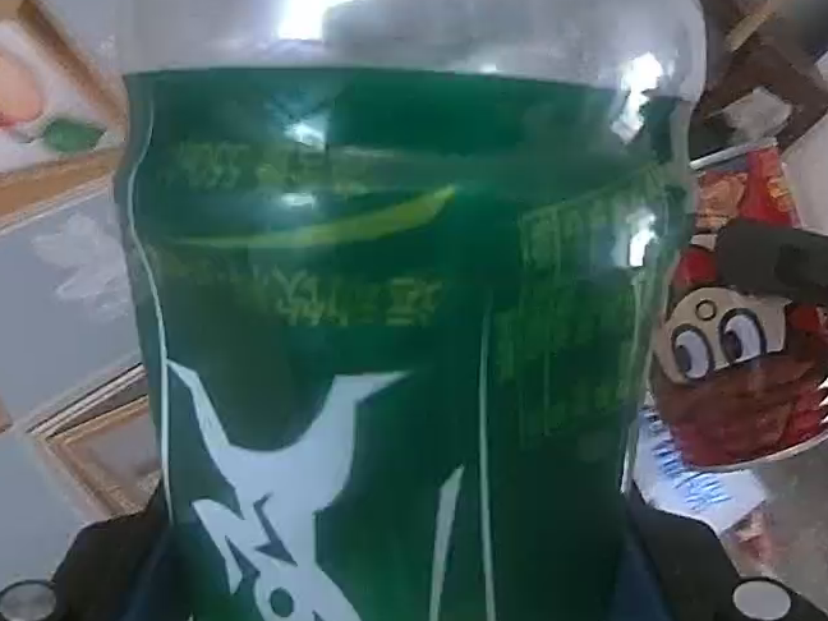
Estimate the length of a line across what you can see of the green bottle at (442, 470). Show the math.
Actual size ≈ 5.7 cm
Edge pixels: (157, 443), (624, 488)
Apparent size = √((624 - 157)² + (488 - 443)²) = 469 px
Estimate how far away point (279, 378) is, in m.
0.079
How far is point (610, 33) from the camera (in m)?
0.078
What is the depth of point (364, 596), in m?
0.081
